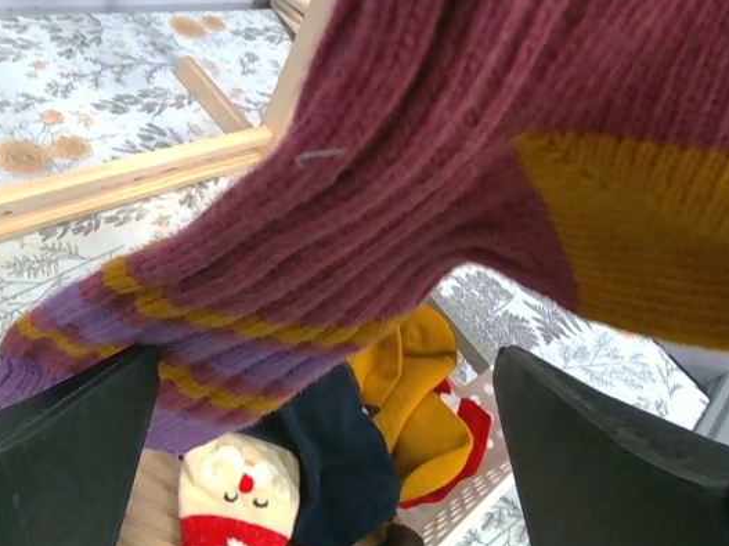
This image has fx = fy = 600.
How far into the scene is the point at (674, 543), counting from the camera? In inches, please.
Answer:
The point at (674, 543) has a depth from the camera of 2.9in.
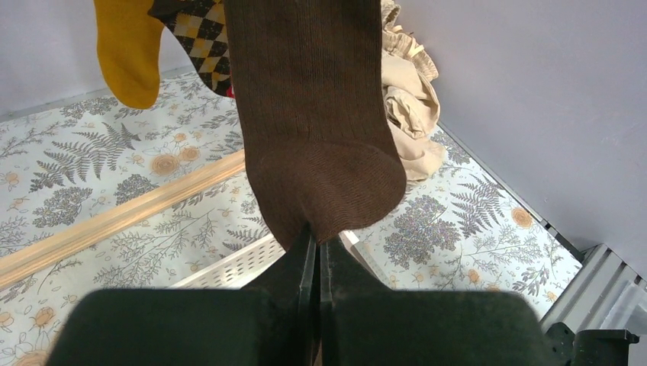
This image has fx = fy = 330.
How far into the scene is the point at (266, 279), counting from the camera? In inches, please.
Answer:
The point at (266, 279) has a depth from the camera of 3.3in.
